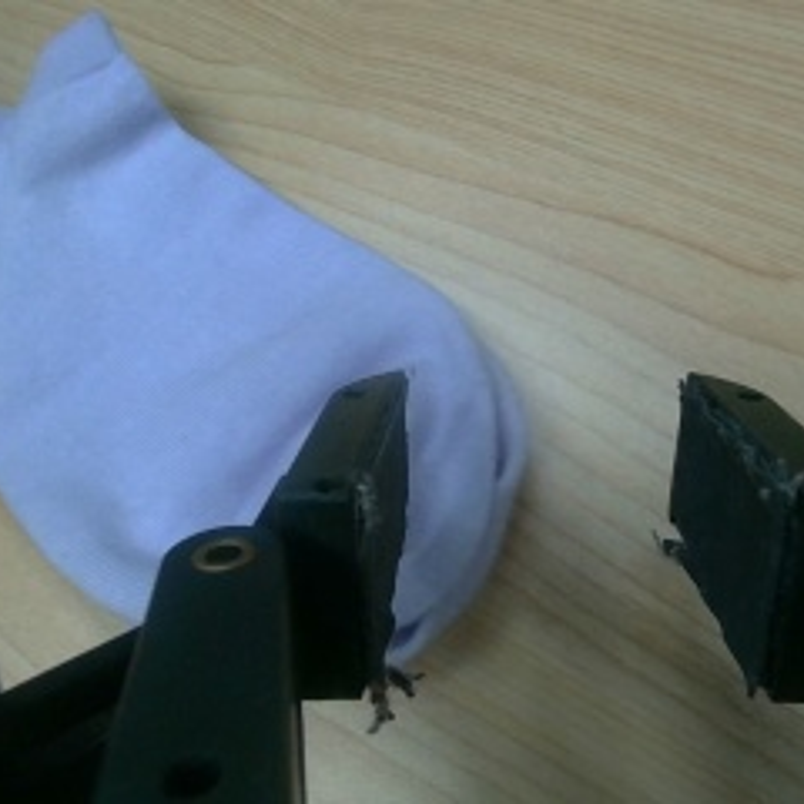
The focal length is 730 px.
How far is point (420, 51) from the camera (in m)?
0.193
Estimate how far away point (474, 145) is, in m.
0.176
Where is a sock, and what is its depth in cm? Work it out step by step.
Location: (149, 333)
Edge pixels: (18, 516), (276, 199)
Span in the image = sqrt((276 - 18)^2 + (516 - 199)^2) = 409 px
Actual span ≈ 8.4 cm
Depth = focal length * actual span / span in the image = 730 * 8.4 / 409 = 15.0 cm
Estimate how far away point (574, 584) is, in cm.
12.9
